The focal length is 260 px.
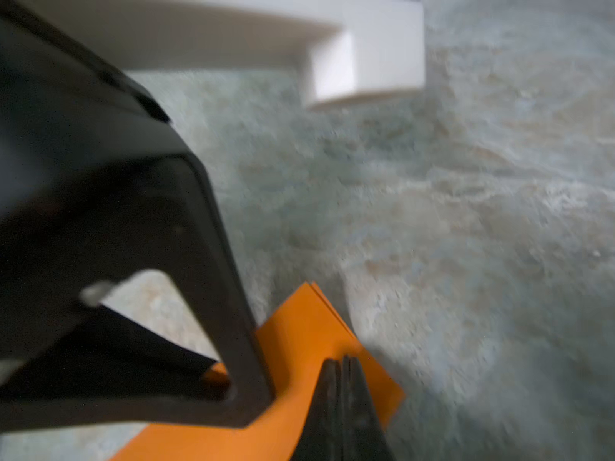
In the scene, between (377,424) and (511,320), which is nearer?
(377,424)

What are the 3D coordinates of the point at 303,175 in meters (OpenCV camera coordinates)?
(-0.001, -0.031, 0.156)

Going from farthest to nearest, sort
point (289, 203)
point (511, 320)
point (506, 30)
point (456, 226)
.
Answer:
point (506, 30) → point (289, 203) → point (456, 226) → point (511, 320)

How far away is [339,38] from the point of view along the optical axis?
0.061 m

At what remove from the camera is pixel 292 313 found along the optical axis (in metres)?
0.105

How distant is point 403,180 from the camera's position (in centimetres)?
13.9

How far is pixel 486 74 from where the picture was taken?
0.170 meters

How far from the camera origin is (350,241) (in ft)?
0.414

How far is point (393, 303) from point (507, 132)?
4.83 inches

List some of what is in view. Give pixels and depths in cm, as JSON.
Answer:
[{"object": "paper", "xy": [305, 327], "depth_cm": 10.3}]

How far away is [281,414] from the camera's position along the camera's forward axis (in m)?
0.092

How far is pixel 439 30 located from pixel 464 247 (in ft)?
0.665

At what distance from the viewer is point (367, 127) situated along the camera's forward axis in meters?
0.167

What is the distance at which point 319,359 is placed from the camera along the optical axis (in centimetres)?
9.7

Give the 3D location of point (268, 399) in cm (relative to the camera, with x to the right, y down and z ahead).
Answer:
(-1.2, 5.1, 8.7)

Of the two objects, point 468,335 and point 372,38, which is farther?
point 468,335

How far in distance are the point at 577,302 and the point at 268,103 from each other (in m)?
0.213
